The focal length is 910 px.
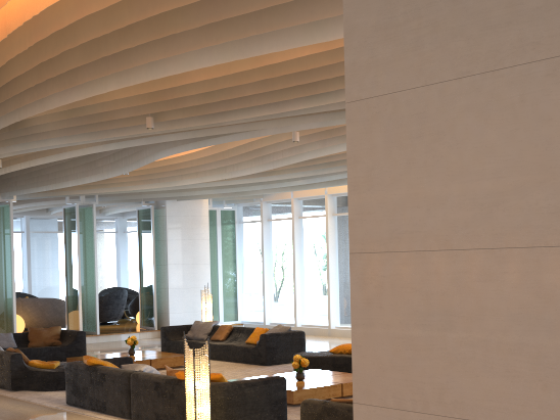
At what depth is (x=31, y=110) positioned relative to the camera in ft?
34.0

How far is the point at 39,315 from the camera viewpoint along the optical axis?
80.7 ft

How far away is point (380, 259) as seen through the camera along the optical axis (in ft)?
11.9

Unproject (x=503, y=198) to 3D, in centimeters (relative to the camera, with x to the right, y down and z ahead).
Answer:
(78, -4, 311)

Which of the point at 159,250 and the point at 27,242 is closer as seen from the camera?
the point at 159,250

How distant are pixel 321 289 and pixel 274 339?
6.72m

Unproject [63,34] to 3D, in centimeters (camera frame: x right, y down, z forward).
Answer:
(-187, -153, 840)

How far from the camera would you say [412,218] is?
11.4ft

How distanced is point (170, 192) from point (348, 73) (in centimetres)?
1871

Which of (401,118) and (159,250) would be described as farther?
(159,250)

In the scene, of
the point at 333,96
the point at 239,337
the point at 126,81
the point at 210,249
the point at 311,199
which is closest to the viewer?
the point at 126,81

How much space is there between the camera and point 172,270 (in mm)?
23714

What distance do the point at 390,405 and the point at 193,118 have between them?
796cm

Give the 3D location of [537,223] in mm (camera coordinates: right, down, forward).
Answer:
(864, 42, 2986)

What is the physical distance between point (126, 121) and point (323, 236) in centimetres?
1162

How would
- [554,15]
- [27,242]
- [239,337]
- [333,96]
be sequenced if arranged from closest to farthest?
[554,15] → [333,96] → [239,337] → [27,242]

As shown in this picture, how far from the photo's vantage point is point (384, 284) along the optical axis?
359cm

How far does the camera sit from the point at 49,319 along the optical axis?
2461 cm

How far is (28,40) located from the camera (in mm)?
8621

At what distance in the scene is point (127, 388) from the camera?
10985 mm

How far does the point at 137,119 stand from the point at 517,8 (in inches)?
350

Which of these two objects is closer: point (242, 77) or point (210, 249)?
point (242, 77)

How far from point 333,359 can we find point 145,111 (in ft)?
17.4
